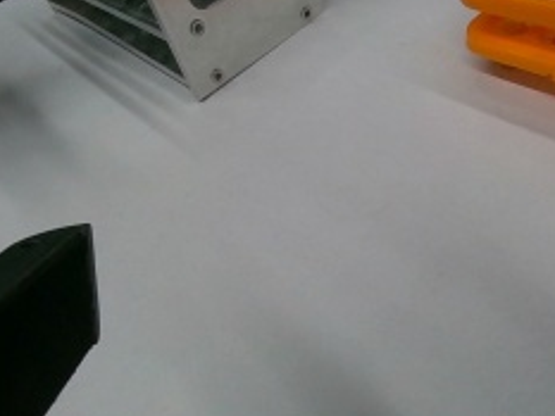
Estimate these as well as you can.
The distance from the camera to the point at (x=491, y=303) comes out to 0.169 m.
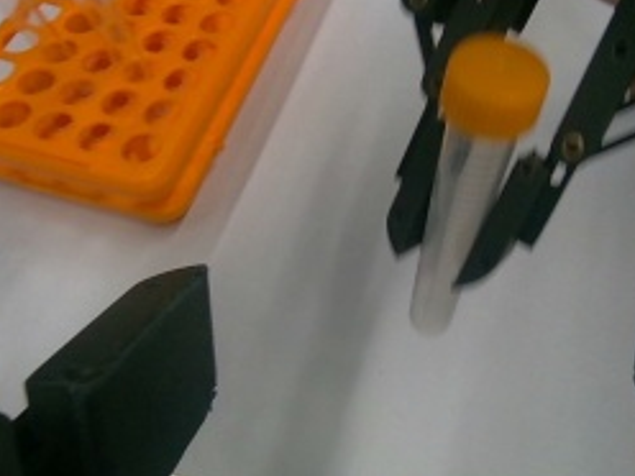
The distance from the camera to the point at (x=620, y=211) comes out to 0.300 m.
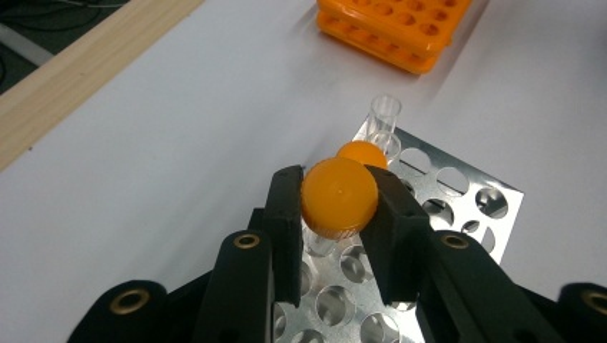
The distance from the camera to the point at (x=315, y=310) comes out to 0.146 m.
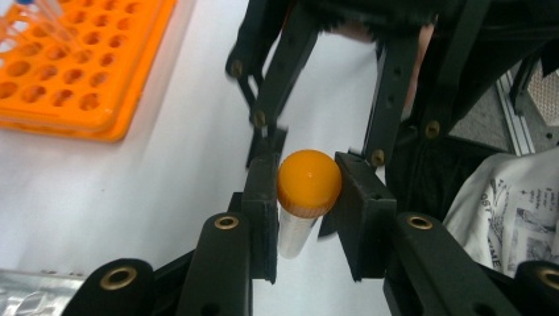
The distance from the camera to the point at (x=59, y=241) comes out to 0.229 m.
